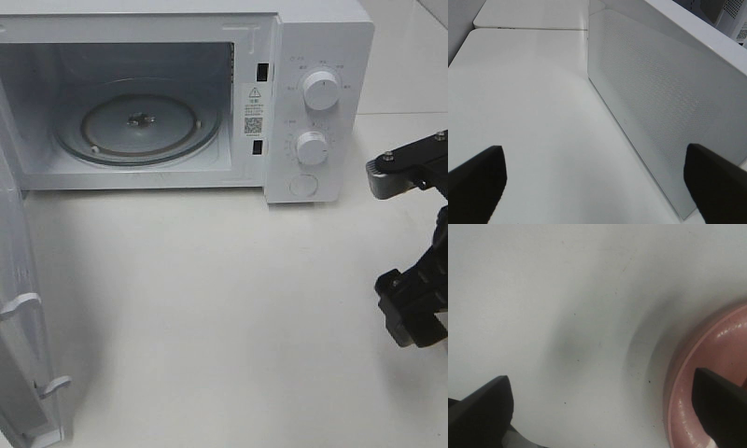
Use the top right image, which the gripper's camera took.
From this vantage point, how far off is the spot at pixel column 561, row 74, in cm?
Roughly 52.2 cm.
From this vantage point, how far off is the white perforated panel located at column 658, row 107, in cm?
Roughly 30.3 cm.
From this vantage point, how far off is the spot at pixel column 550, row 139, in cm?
Roughly 41.0 cm.
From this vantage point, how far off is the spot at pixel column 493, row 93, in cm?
Roughly 47.4 cm.
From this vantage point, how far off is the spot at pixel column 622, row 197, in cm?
Roughly 34.9 cm.
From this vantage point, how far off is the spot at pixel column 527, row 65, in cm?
Roughly 53.5 cm.
